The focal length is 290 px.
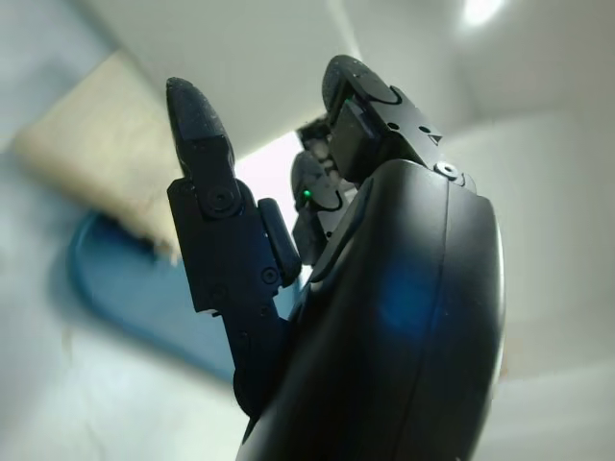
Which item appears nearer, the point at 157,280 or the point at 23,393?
the point at 23,393

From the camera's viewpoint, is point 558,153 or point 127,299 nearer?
point 127,299

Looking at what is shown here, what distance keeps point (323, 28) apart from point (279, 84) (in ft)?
0.17

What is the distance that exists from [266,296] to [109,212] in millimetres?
133

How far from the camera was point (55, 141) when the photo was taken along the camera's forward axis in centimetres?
13.9

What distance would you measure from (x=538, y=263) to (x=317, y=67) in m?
4.17

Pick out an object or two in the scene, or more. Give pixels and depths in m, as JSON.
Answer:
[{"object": "pale bread", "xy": [105, 145], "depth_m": 0.161}, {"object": "tray", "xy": [134, 299], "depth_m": 0.167}]

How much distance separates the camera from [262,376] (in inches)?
2.68

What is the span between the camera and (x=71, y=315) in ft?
0.46

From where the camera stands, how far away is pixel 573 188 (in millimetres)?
3010

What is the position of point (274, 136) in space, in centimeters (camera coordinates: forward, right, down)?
(27.5, -2.2, -8.5)

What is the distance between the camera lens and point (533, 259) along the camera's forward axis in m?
3.32

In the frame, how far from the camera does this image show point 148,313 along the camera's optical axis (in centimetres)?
17.2

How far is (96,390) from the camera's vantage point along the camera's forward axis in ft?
0.45

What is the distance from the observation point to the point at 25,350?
0.12 metres

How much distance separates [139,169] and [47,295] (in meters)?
0.08

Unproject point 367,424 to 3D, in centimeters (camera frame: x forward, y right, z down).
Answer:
(4.8, 1.2, 3.3)

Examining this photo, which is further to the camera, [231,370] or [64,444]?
[231,370]
